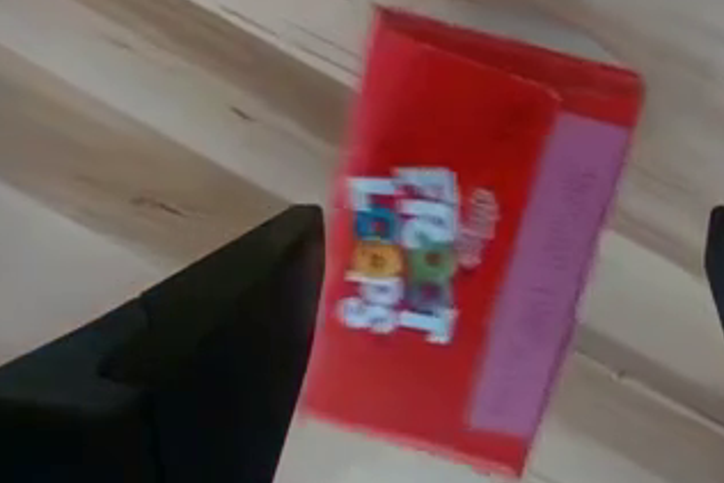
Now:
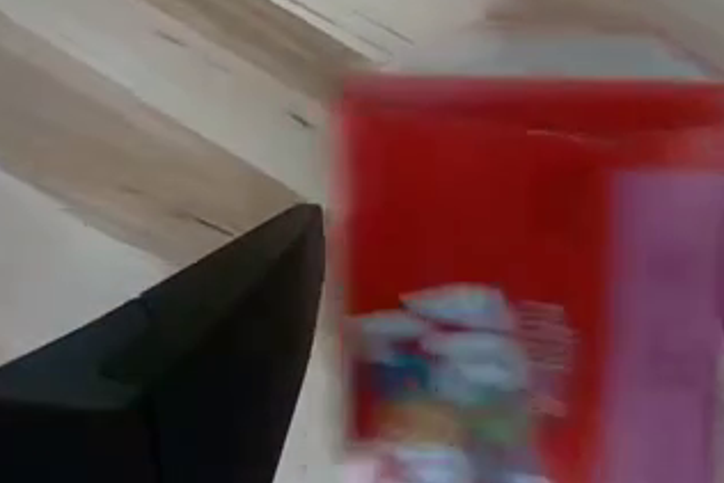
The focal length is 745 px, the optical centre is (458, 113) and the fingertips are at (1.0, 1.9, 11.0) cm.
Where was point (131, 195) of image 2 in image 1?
[86, 183]
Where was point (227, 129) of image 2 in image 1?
[176, 123]
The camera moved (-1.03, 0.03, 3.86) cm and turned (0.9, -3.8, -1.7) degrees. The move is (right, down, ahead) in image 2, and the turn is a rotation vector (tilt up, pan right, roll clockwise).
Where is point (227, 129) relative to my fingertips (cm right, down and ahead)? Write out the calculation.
In image 1: (176, 123)
Lens distortion: small
Corrected for the turn = (176, 123) rotated by (-0.9, 3.8, 1.7) degrees = (231, 127)
Shift in x = 231 - 227 = 4 px, too small to triangulate
Depth ≈ 21.3 cm
Right of the camera = (x - centre x) * depth / focal length = (227 - 458) * 21.3 / 745 = -6.6 cm
Down from the camera = (y - centre y) * depth / focal length = (129 - 113) * 21.3 / 745 = 0.5 cm
Offset = (right, down, depth) - fingertips = (-6.6, 0.5, 21.3) - (1.0, 1.9, 11.0) = (-7.6, -1.4, 10.3) cm
If I closed now, would that point be between the fingertips? no
